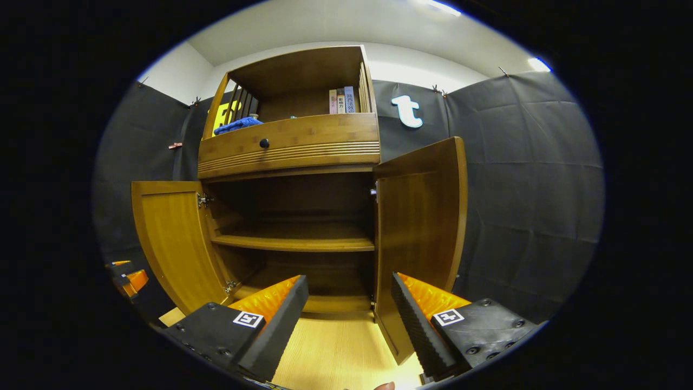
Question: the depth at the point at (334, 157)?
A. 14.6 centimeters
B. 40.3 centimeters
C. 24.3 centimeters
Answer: B

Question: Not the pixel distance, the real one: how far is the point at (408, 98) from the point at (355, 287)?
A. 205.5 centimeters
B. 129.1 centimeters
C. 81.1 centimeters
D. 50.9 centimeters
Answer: B

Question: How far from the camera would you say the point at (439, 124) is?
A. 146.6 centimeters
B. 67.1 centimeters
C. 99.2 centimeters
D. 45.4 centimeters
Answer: C

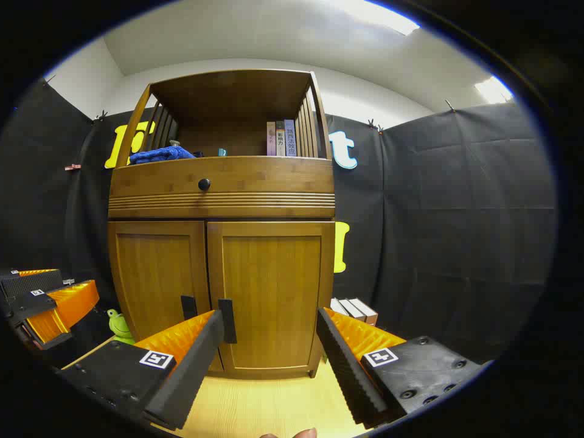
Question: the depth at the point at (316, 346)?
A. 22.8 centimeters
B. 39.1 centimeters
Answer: B

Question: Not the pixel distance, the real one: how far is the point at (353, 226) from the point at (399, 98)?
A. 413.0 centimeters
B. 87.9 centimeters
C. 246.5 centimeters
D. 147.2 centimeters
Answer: D

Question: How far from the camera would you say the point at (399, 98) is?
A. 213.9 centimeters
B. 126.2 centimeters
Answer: B

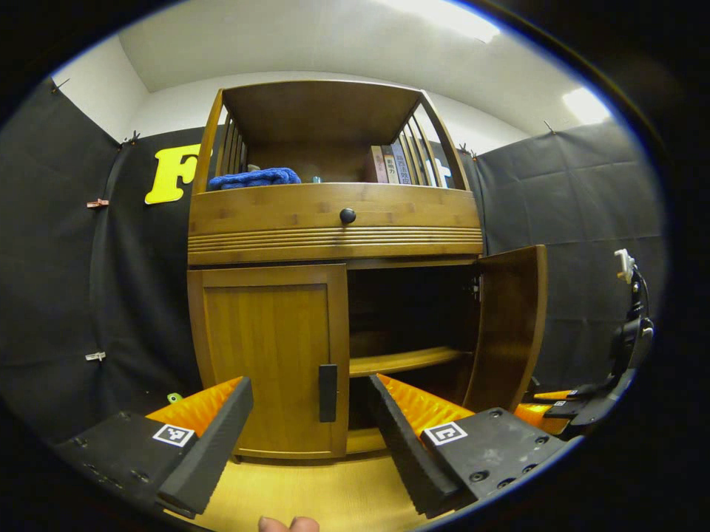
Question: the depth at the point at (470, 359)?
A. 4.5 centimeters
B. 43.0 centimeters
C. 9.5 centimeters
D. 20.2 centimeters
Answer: B

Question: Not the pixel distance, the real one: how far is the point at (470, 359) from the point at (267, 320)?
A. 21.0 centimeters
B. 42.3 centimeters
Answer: B

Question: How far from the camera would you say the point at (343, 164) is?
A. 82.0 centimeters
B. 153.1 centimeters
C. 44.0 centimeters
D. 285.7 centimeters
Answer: A

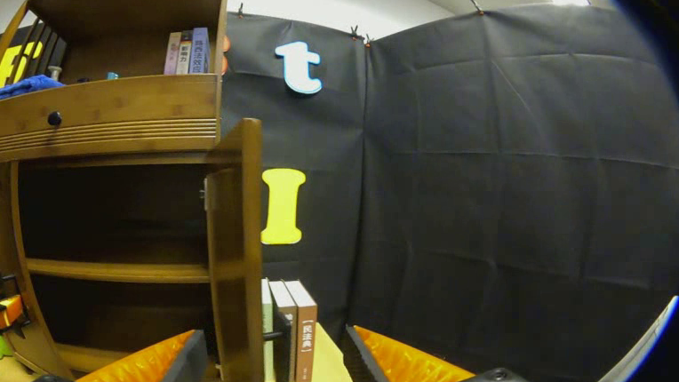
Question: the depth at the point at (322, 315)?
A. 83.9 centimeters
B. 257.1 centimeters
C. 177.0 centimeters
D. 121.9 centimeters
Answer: D

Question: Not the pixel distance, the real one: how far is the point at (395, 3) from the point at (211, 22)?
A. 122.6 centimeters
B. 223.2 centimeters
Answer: A

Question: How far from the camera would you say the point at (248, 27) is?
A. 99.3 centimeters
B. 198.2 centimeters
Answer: A

